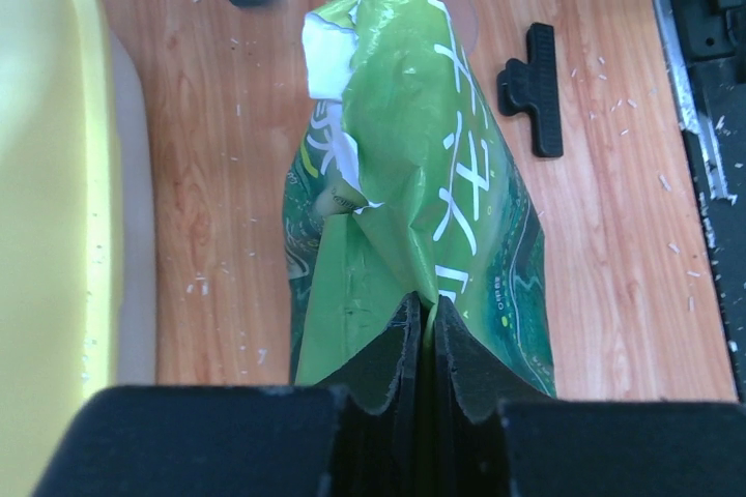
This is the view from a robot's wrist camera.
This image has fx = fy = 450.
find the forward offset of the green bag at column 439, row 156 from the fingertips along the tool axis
Approx. 2.5 cm.
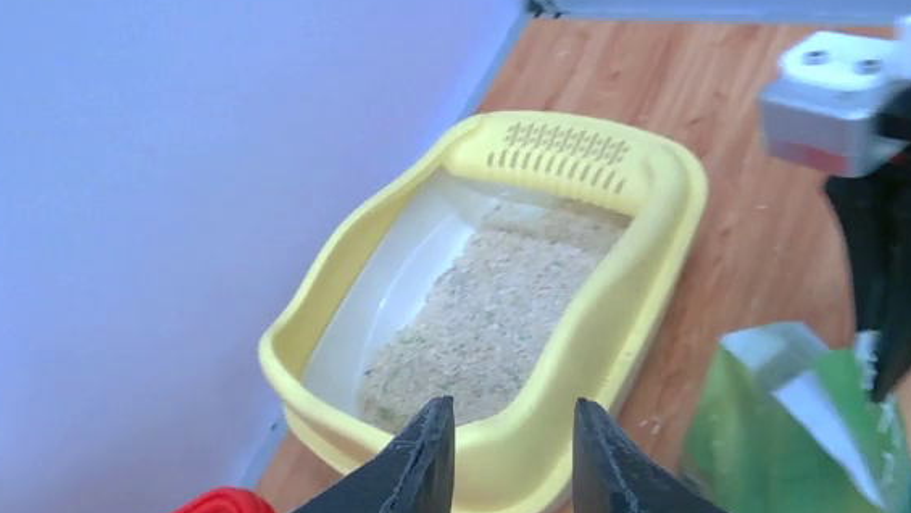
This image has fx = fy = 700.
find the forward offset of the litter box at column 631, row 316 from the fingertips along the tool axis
Approx. 24.5 cm.
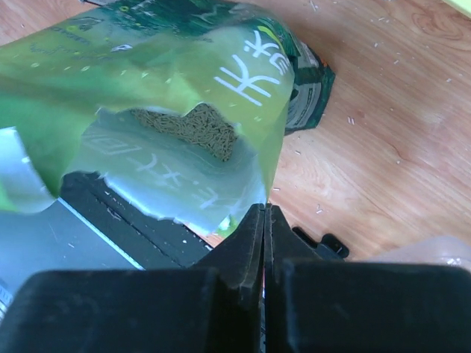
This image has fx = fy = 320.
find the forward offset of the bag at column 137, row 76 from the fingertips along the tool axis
Approx. 4.4 cm.
